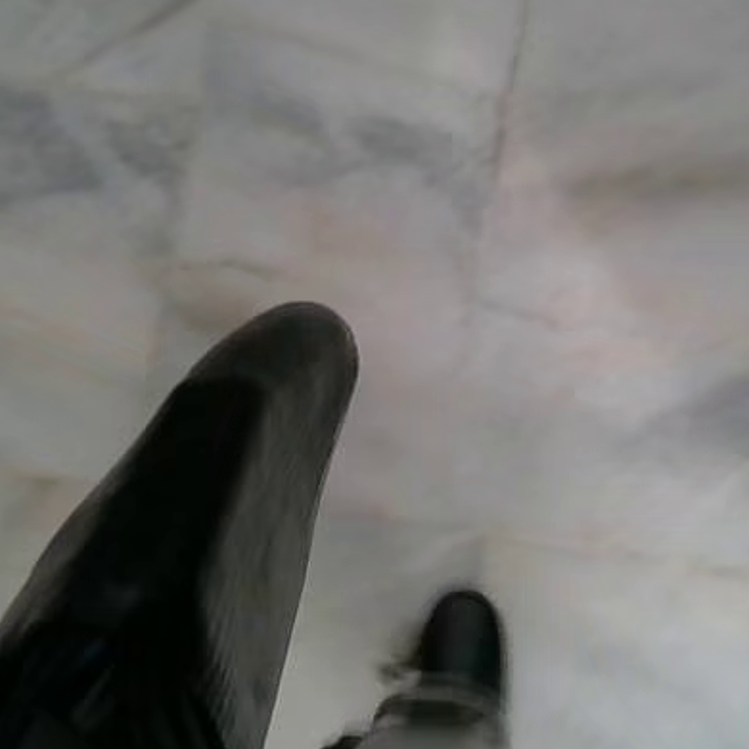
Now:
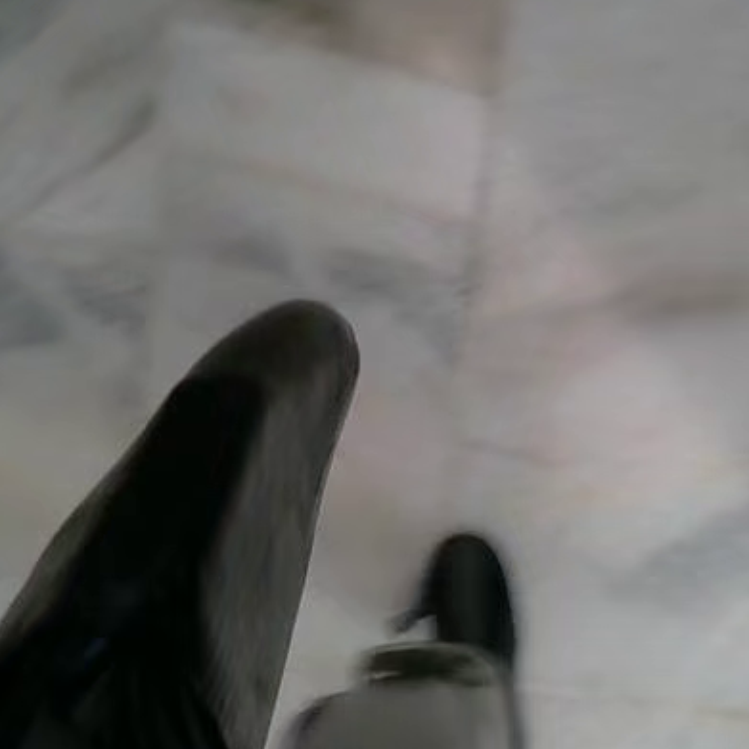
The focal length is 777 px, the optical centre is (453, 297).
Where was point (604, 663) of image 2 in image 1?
[597, 516]
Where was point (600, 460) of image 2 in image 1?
[607, 324]
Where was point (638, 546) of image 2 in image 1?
[638, 407]
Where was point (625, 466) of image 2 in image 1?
[631, 330]
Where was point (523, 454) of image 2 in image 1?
[534, 314]
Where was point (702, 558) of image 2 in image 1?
[698, 422]
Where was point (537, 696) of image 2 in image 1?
[529, 543]
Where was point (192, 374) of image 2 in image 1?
on the gripper
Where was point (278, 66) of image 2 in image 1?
out of view
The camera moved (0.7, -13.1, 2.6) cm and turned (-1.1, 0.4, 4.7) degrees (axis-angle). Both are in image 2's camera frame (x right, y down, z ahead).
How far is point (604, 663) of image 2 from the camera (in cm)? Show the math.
In image 1: (597, 516)
Lens distortion: small
With the camera's turn undone = (597, 516) rotated by (1.1, -0.4, -4.7) degrees = (607, 488)
Parallax in y = 488 - 663 = -175 px
Pixels from centre = 488 - 297 = 191 px
Depth = (focal length × move down - pixels from centre × move ahead) / parallax = (777 × (-13.1) - 191 × 2.6) / (-175) = (-10178.7 - 496.6) / (-175) = -10675.3 / (-175) = 61.0 cm
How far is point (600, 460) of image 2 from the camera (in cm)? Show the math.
In image 1: (607, 324)
Lens distortion: small
With the camera's turn undone = (607, 324) rotated by (1.1, -0.4, -4.7) degrees = (602, 297)
Parallax in y = 297 - 460 = -163 px
Pixels from centre = 297 - 297 = 0 px
Depth = (focal length × move down - pixels from centre × move ahead) / parallax = (777 × (-13.1) - 0 × 2.6) / (-163) = (-10178.7 - 0) / (-163) = -10178.7 / (-163) = 62.4 cm
